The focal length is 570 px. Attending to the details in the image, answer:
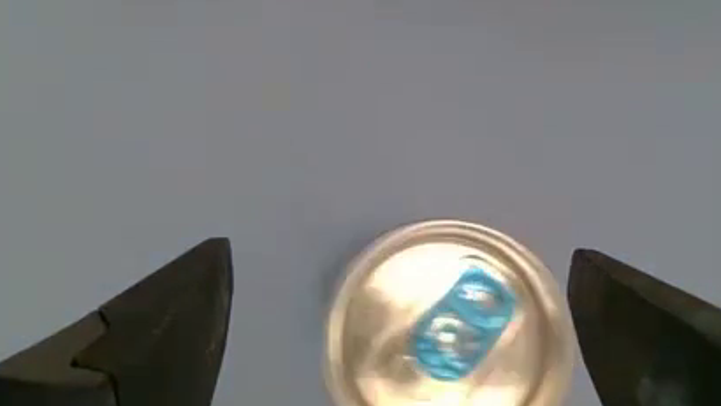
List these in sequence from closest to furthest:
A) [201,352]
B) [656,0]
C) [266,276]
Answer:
1. [201,352]
2. [266,276]
3. [656,0]

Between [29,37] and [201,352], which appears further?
[29,37]

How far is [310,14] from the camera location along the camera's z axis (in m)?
0.258

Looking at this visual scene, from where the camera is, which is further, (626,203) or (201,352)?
(626,203)

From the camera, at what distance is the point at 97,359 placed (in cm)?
6.3

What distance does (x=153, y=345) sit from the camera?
70 millimetres

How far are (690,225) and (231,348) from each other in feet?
0.673

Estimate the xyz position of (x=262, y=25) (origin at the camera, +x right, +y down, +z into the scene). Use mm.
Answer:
(-45, -82, 257)

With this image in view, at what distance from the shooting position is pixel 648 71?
0.873ft

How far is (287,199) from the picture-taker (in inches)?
9.58

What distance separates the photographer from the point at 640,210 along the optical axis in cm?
25.2

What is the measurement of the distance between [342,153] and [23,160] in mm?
138

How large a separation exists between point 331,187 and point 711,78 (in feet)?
0.616

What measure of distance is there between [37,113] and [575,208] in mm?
240

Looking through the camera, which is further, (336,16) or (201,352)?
(336,16)

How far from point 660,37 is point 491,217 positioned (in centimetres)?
12.3

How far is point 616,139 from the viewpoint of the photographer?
0.851ft

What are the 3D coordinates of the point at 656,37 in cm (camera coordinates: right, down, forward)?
(14.1, -7.9, 26.8)

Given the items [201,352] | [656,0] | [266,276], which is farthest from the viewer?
[656,0]

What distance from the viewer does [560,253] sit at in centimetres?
24.8

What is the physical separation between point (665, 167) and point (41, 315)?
0.277 metres

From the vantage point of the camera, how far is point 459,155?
251 mm

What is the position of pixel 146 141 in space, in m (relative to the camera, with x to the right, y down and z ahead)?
(-0.093, -0.027, 0.246)
